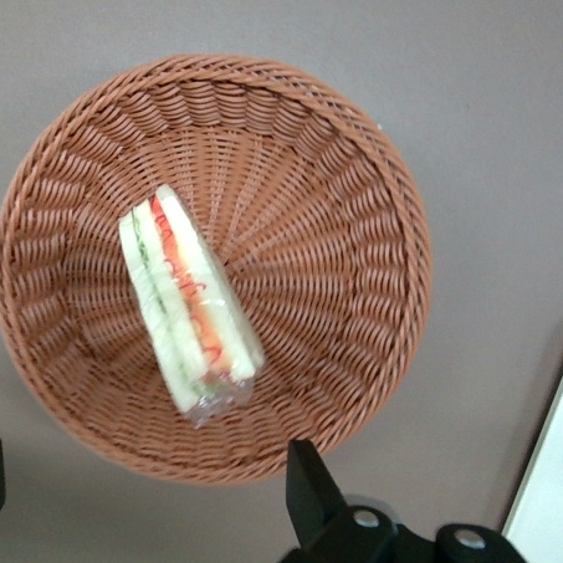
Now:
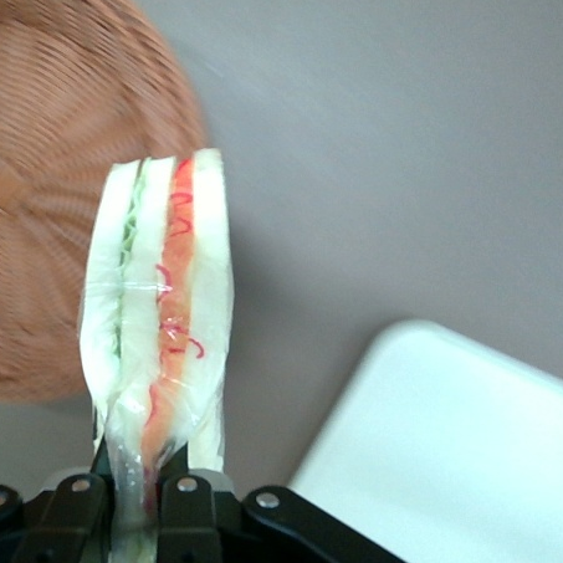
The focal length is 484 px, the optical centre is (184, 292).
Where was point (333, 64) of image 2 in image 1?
[491, 97]
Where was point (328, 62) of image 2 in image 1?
[486, 97]
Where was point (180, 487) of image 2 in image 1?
on the gripper
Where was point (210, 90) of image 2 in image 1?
hidden
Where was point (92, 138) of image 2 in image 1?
[283, 215]
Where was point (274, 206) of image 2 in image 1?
[456, 237]
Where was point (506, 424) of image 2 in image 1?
out of view
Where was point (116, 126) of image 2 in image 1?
[304, 199]
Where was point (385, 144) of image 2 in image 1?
[553, 157]
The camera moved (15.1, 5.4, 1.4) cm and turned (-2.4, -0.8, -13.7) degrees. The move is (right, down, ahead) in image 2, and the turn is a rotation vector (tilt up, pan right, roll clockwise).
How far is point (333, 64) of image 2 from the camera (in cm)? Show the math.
Same point in image 1: (491, 97)
Lens distortion: small
Without the rotation = (491, 97) rotated by (2.4, 0.8, 13.7) degrees = (546, 153)
Shift in x = 546 − 333 = 213 px
Pixels from centre = 546 − 184 = 362 px
Depth = (focal length × move right − pixels from centre × move ahead) / shift = (484 × 15.1 − 362 × 1.4) / 213 = (7308.4 − 506.8) / 213 = 6801.6 / 213 = 31.9 cm
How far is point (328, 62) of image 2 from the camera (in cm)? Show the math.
Same point in image 1: (486, 97)
Lens distortion: small
Without the rotation = (486, 97) rotated by (2.4, 0.8, 13.7) degrees = (541, 152)
Shift in x = 541 − 328 = 213 px
Pixels from centre = 541 − 184 = 357 px
Depth = (focal length × move right − pixels from centre × move ahead) / shift = (484 × 15.1 − 357 × 1.4) / 213 = (7308.4 − 499.8) / 213 = 6808.6 / 213 = 32.0 cm
